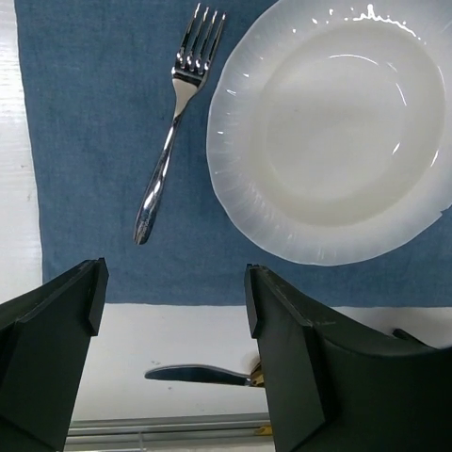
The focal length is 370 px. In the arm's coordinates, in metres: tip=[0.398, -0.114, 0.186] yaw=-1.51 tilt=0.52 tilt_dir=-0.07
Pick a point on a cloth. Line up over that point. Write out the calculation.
Cloth: at (97, 56)
Where the gripper would land: (167, 176)
Gap right in the image: about -0.049 m
Gap up in the image: about 0.089 m
Image right, in the arm's axes = (cos(yaw), sin(yaw)) = (cos(-1.51), sin(-1.51)) = (0.061, -0.998)
Image up, in the arm's axes = (-sin(yaw), cos(yaw)) = (0.998, 0.061)
Move = gap right * image right + gap up * image up = -0.049 * (0.061, -0.998) + 0.089 * (0.998, 0.061) = (0.086, 0.054) m
Target = tip + move = (0.398, -0.114) + (0.086, 0.054) = (0.484, -0.060) m
Distance to move = sqrt(0.086^2 + 0.054^2) = 0.102 m
Lined up before moving (within 0.02 m)? 0.102 >= 0.02, so no
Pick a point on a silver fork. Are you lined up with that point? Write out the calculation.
Silver fork: at (193, 63)
Where the gripper would land: (167, 176)
Gap right in the image: about 0.020 m
Gap up in the image: about 0.085 m
Image right, in the arm's axes = (cos(yaw), sin(yaw)) = (cos(-1.51), sin(-1.51)) = (0.061, -0.998)
Image up, in the arm's axes = (-sin(yaw), cos(yaw)) = (0.998, 0.061)
Move = gap right * image right + gap up * image up = 0.020 * (0.061, -0.998) + 0.085 * (0.998, 0.061) = (0.086, -0.015) m
Target = tip + move = (0.398, -0.114) + (0.086, -0.015) = (0.484, -0.129) m
Distance to move = sqrt(0.086^2 + (-0.015)^2) = 0.087 m
Lined up (within 0.02 m)? 0.087 >= 0.02, so no
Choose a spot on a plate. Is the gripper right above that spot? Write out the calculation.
Plate: at (348, 127)
Where the gripper would land: (167, 176)
Gap right in the image: about 0.143 m
Gap up in the image: about 0.040 m
Image right, in the arm's axes = (cos(yaw), sin(yaw)) = (cos(-1.51), sin(-1.51)) = (0.061, -0.998)
Image up, in the arm's axes = (-sin(yaw), cos(yaw)) = (0.998, 0.061)
Move = gap right * image right + gap up * image up = 0.143 * (0.061, -0.998) + 0.040 * (0.998, 0.061) = (0.049, -0.140) m
Target = tip + move = (0.398, -0.114) + (0.049, -0.140) = (0.447, -0.254) m
Distance to move = sqrt(0.049^2 + (-0.140)^2) = 0.148 m
Lined up (within 0.02 m)? 0.148 >= 0.02, so no
